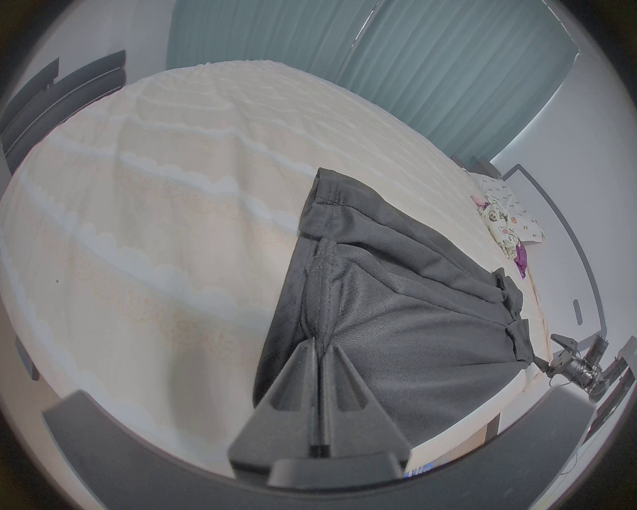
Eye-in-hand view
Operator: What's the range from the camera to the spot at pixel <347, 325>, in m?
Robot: 0.105 meters.
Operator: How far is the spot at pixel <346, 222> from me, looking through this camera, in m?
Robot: 0.134 meters.
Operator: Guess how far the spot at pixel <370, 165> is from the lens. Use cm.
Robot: 24.2 centimeters.
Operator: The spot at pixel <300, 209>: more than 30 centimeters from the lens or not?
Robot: No.
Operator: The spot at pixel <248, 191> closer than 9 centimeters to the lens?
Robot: No.
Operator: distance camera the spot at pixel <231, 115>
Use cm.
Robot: 17.6 centimeters.
